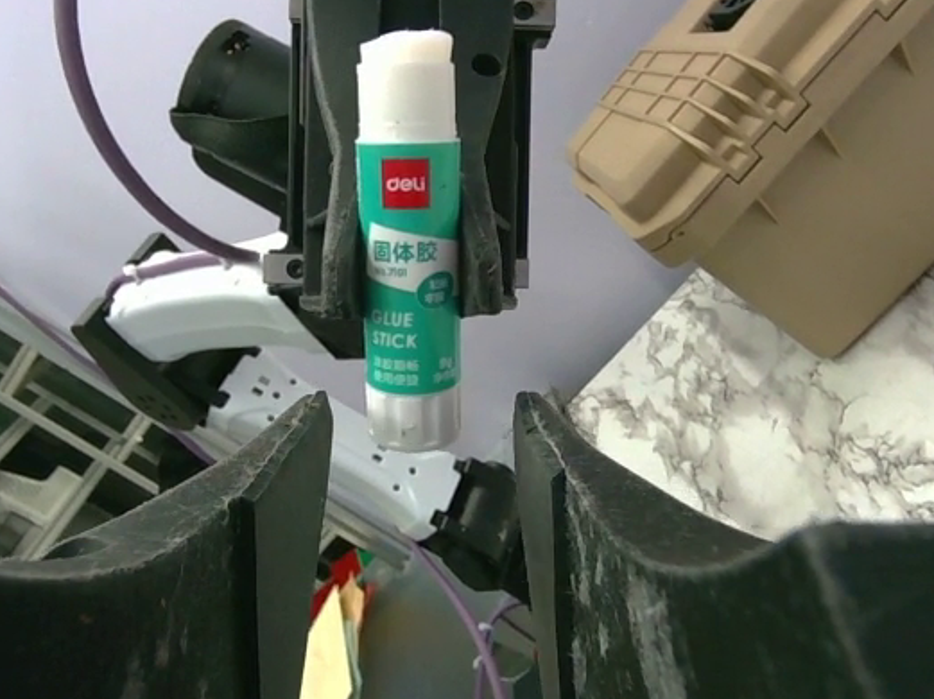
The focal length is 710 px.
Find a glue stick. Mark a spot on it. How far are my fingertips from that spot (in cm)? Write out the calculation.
Where the fingertips would meet: pixel (420, 407), depth ≈ 14.9 cm
Glue stick: pixel (409, 138), depth ≈ 12.0 cm
Ahead = object depth - fingertip depth = 12.0 - 14.9 = -2.9 cm
Right of the fingertips ≈ -0.1 cm
Down from the fingertips ≈ -5.0 cm
Straight-line distance = √(ahead² + right² + down²) = √((-2.9)² + (-0.1)² + (-5.0)²) = 5.8 cm
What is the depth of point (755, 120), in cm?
41.8
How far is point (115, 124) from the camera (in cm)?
73.9
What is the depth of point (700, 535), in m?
0.07
